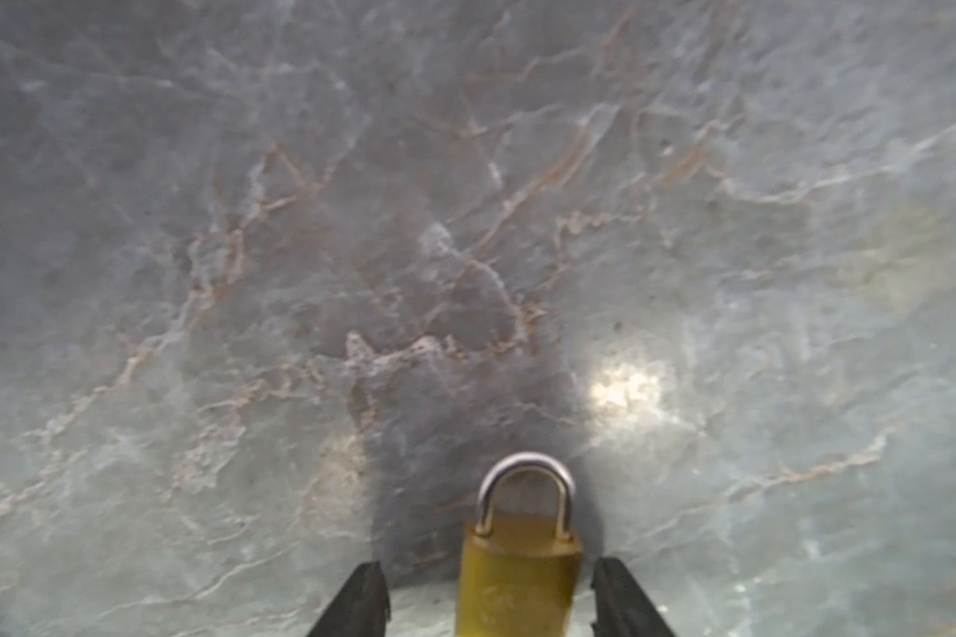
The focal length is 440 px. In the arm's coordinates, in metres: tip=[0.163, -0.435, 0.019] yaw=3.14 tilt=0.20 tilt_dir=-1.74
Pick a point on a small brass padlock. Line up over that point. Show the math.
Small brass padlock: at (518, 590)
Spot straight below the gripper: (478, 593)
Offset right in the image ≈ 0.008 m
Offset up in the image ≈ 0.005 m
Image right, in the arm's axes = (cos(yaw), sin(yaw)) = (cos(3.14), sin(3.14)) = (-1.000, 0.002)
Image up, in the arm's axes = (-sin(yaw), cos(yaw)) = (-0.002, -1.000)
Move = offset right · image right + offset up · image up = 0.008 · (-1.000, 0.002) + 0.005 · (-0.002, -1.000) = (-0.008, -0.005) m
Goal = tip + move = (0.163, -0.435) + (-0.008, -0.005) = (0.155, -0.440) m
Length of the move = √((-0.008)² + (-0.005)²) = 0.009 m
Lined up before moving (within 0.02 m)? 0.009 < 0.02, so yes
